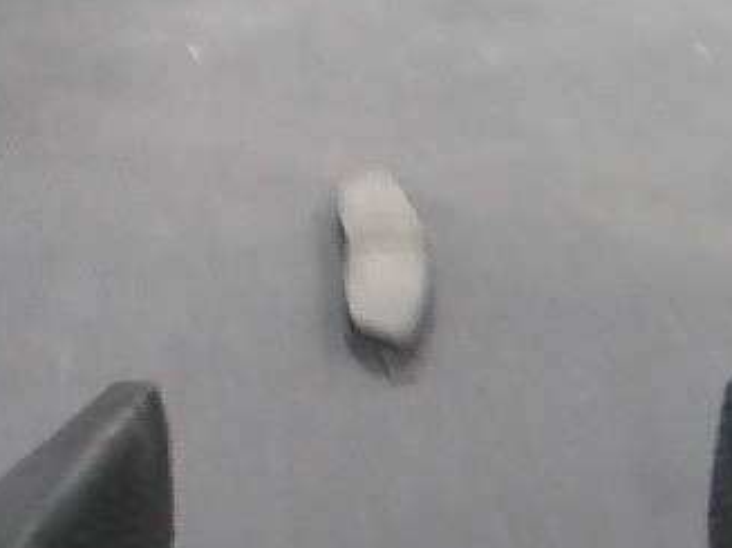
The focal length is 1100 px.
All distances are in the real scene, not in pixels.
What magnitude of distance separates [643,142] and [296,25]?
8.07 inches

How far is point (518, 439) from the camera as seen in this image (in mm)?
403

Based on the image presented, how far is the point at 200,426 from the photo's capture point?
40.5 cm

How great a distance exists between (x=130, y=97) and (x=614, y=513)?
314 millimetres

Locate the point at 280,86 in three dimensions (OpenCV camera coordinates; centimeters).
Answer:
(-4.4, -9.6, 56.3)

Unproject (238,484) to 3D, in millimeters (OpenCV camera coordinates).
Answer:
(-43, 71, 388)

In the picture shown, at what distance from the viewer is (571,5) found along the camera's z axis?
638 millimetres

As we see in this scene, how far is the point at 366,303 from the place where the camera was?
432mm

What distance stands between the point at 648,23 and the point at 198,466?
38.4 centimetres

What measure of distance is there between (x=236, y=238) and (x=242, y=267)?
0.061ft

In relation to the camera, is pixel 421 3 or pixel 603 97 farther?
pixel 421 3

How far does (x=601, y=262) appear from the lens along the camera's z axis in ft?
1.548

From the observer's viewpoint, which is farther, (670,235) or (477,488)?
(670,235)

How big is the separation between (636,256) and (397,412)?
0.138 metres

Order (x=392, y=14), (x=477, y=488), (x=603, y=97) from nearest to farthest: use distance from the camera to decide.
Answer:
(x=477, y=488), (x=603, y=97), (x=392, y=14)

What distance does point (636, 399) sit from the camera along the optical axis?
41.7 cm

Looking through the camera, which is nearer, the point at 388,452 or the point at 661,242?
the point at 388,452

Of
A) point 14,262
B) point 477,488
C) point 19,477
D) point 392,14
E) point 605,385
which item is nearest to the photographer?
point 19,477

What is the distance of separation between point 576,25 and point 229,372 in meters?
0.319

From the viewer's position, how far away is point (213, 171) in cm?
51.1

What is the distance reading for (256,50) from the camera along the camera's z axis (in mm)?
589

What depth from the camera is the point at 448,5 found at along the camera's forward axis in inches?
24.91

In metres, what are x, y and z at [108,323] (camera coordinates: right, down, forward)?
(-0.099, 0.018, 0.441)
